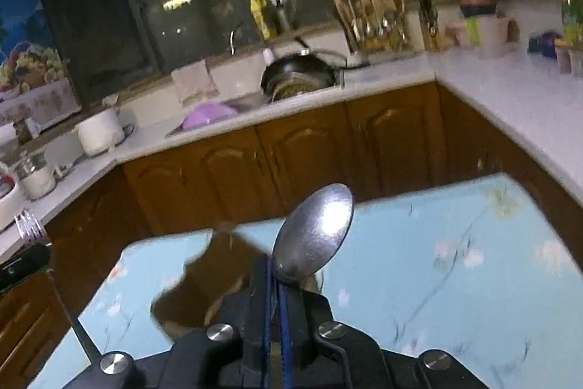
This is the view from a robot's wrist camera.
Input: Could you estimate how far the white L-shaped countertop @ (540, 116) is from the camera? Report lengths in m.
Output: The range from the camera to the white L-shaped countertop @ (540, 116) is 0.487 m.
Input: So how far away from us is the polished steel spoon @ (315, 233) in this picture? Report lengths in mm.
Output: In camera coordinates, the polished steel spoon @ (315, 233) has a depth of 104 mm.
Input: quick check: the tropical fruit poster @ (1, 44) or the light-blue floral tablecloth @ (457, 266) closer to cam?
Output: In the comparison between the tropical fruit poster @ (1, 44) and the light-blue floral tablecloth @ (457, 266), the closer to the camera is the light-blue floral tablecloth.
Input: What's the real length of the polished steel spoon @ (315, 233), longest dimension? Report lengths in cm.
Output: The length of the polished steel spoon @ (315, 233) is about 3.7 cm.
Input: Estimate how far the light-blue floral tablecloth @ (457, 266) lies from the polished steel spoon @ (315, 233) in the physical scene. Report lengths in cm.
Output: A straight line from the polished steel spoon @ (315, 233) to the light-blue floral tablecloth @ (457, 266) would be 33.7 cm long.
